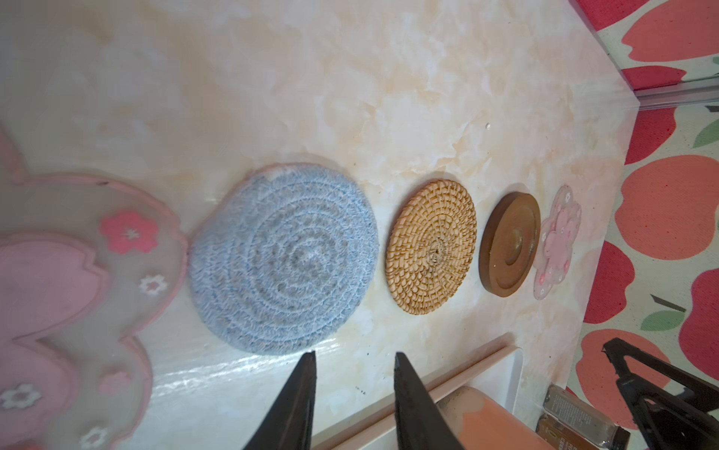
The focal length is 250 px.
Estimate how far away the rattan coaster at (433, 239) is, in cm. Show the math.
Physical size ≈ 10.6 cm
Edge pixels: (414, 313), (448, 180)
Size in the image = √((448 - 414)² + (313 - 180)²) = 137 px
Distance from the camera = focal length × physical size / size in the image = 250 × 10.6 / 137 = 19.3 cm
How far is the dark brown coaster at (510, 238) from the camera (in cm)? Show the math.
Physical size ≈ 10.5 cm
Edge pixels: (495, 294), (523, 193)
Size in the image = √((523 - 495)² + (294 - 193)²) = 105 px
Distance from the camera = focal length × physical size / size in the image = 250 × 10.5 / 105 = 25.0 cm
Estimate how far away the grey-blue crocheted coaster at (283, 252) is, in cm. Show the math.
Physical size ≈ 10.1 cm
Edge pixels: (223, 205), (350, 315)
Size in the image = √((350 - 223)² + (315 - 205)²) = 168 px
Distance from the camera = focal length × physical size / size in the image = 250 × 10.1 / 168 = 15.0 cm
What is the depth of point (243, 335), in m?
0.133
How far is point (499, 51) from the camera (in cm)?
21.9
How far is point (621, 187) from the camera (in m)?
0.542
